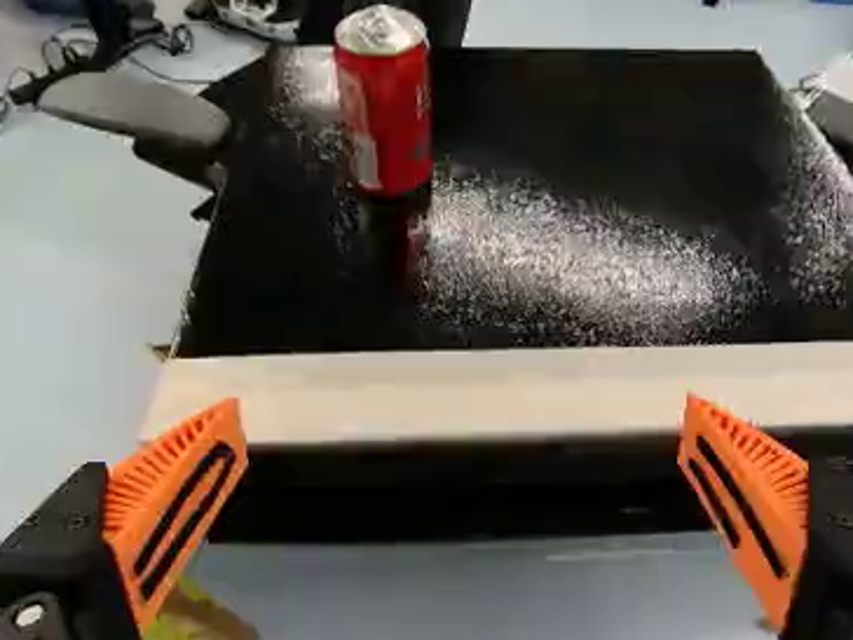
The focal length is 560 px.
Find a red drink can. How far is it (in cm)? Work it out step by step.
Location: (385, 104)
Opposite edges: (381, 5), (381, 195)
Span in the image = 195 - 5 = 190 px
Actual span: about 11.5 cm
Depth = focal length * actual span / span in the image = 560 * 11.5 / 190 = 33.9 cm
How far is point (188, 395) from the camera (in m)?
0.29
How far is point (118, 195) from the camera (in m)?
1.53
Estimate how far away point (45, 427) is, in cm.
110.6
